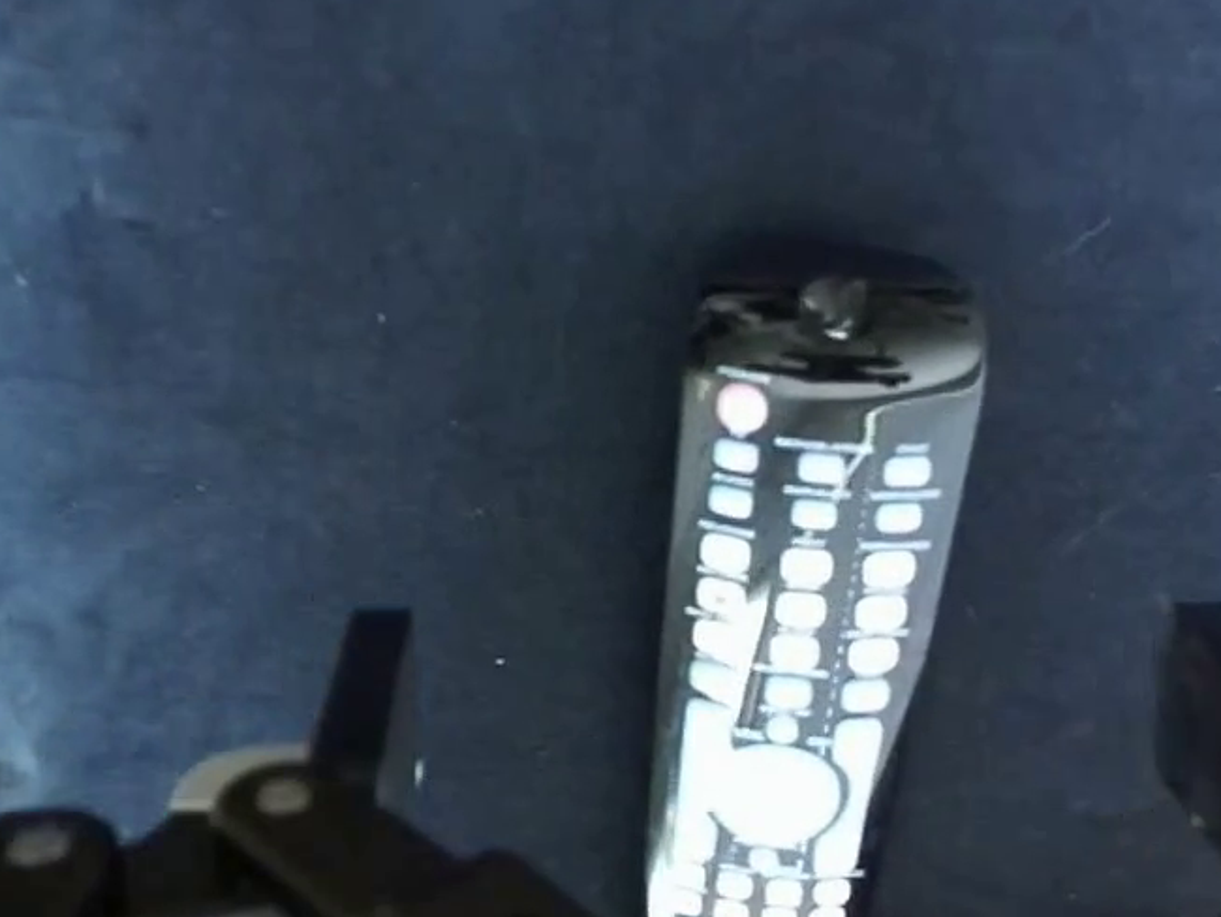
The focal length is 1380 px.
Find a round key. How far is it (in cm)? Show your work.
Position in the image: (780, 795)
Edge pixels: (725, 783), (836, 812)
Apparent span = sqrt((836 - 725)**2 + (812 - 783)**2) = 115 px
True span ~ 2.3 cm
Depth = focal length * true span / apparent span = 1380 * 2.3 / 115 = 27.6 cm
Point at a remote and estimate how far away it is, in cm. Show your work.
Position in the image: (806, 636)
Edge pixels: (666, 613), (928, 635)
Apparent span = sqrt((928 - 666)**2 + (635 - 613)**2) = 263 px
True span ~ 4.7 cm
Depth = focal length * true span / apparent span = 1380 * 4.7 / 263 = 24.7 cm
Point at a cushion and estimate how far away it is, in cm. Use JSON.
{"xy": [374, 205], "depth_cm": 24.6}
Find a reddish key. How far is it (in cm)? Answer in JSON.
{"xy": [741, 408], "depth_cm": 22.9}
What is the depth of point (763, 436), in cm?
23.0
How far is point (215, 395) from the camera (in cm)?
25.9
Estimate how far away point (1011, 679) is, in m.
0.292
